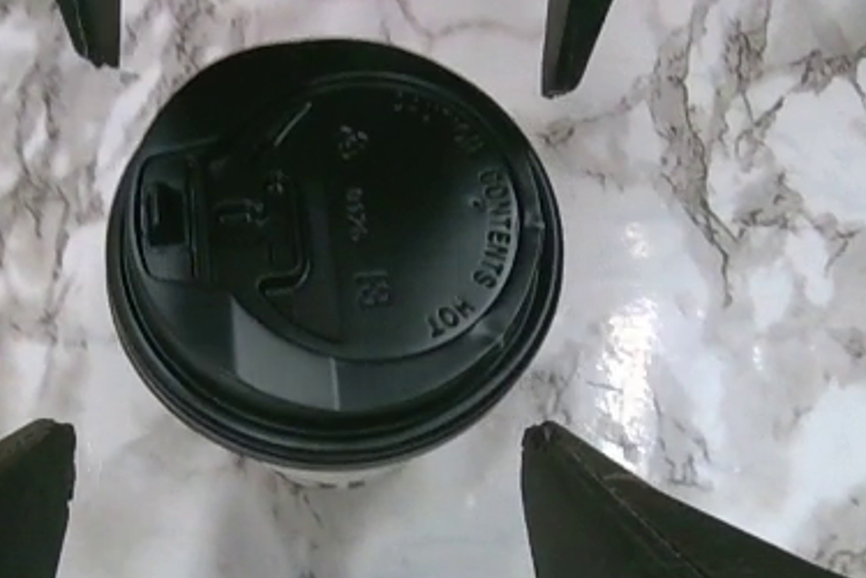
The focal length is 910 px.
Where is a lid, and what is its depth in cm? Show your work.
Pixel: (333, 255)
Edges: (107, 255), (562, 255)
Size in pixels = 562 - 107 = 455 px
Real size ≈ 8.7 cm
Depth = focal length * real size / size in pixels = 910 * 8.7 / 455 = 17.4 cm
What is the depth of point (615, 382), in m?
0.283
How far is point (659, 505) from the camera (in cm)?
10.7
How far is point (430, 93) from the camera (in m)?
0.182
